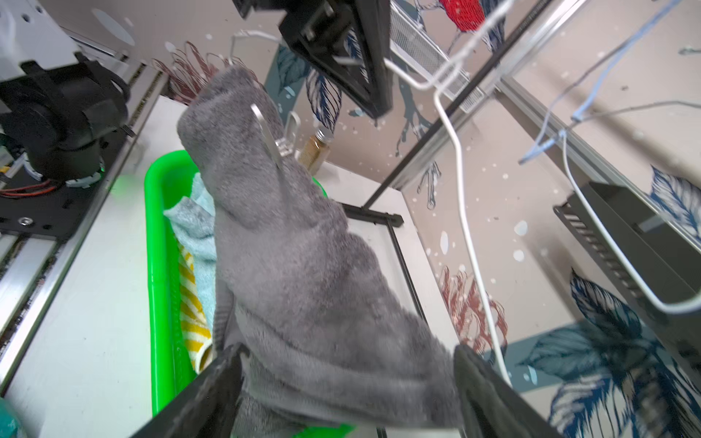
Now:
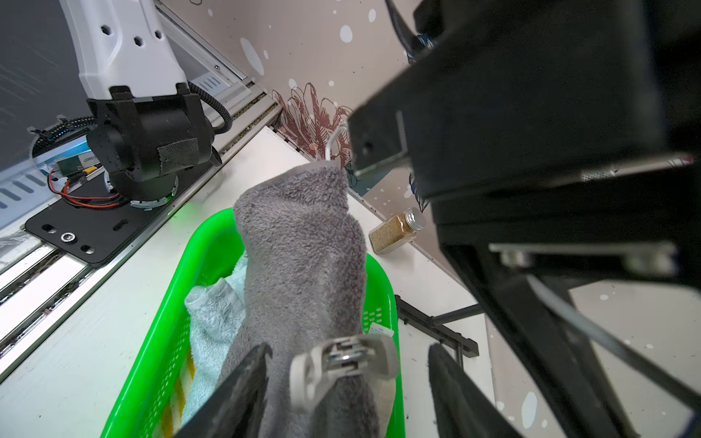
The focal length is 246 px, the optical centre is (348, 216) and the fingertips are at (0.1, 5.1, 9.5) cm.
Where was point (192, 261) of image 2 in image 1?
[155, 196]
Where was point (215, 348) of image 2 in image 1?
[202, 242]
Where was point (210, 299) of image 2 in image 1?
[183, 207]
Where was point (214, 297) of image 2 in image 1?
[186, 206]
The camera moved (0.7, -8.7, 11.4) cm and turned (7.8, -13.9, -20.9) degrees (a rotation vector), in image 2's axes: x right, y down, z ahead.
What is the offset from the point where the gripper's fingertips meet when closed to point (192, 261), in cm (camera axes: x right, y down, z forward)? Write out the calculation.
In image 1: (155, 196)
Lens distortion: small
Corrected for the turn = (155, 196) rotated by (-7.8, 13.9, 20.9) degrees = (249, 182)
Shift in y = 182 - 261 = -79 px
Pixels from centre = 182 - 216 = -34 px
Depth = (focal length * move down - pixels from centre * move ahead) / shift = (246 * (-8.7) - (-34) * 11.4) / (-79) = (-2140.2 - (-387.6)) / (-79) = -1752.6 / (-79) = 22.2 cm
Right of the camera ~ -14.1 cm
Down from the camera ~ 3.8 cm
From the fingertips = (right, down, depth) - fingertips = (-14.1, 3.8, 22.2) - (0.1, 5.1, 9.5) = (-14.2, -1.3, 12.7) cm
Between the fingers? no
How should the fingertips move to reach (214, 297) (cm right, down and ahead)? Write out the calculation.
In image 1: (186, 206)
Lens distortion: small
Corrected for the turn = (186, 206) rotated by (-7.8, 13.9, 20.9) degrees = (267, 198)
Shift in y = 198 - 297 = -99 px
Pixels from centre = 198 - 216 = -18 px
Depth = (focal length * move down - pixels from centre * move ahead) / shift = (246 * (-8.7) - (-18) * 11.4) / (-99) = (-2140.2 - (-205.2)) / (-99) = -1935 / (-99) = 19.5 cm
Right of the camera ~ -10.6 cm
Down from the camera ~ 6.0 cm
From the fingertips = (right, down, depth) - fingertips = (-10.6, 6.0, 19.5) - (0.1, 5.1, 9.5) = (-10.7, 0.9, 10.0) cm
Between the fingers? no
